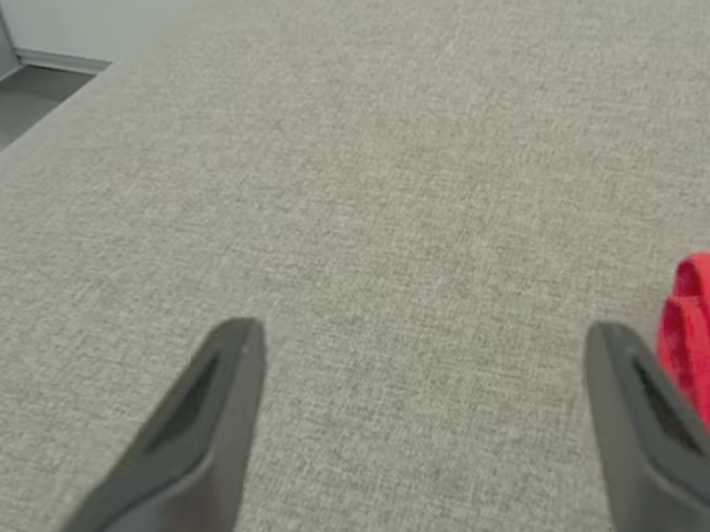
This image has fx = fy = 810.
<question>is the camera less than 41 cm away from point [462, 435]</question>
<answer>yes</answer>
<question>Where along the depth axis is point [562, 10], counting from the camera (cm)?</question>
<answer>34.6 cm</answer>
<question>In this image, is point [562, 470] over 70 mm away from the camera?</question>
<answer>yes</answer>
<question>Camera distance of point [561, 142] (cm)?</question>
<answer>26.0 cm</answer>
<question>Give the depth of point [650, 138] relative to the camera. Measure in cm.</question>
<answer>25.7 cm</answer>
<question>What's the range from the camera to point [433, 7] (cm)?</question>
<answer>36.1 cm</answer>
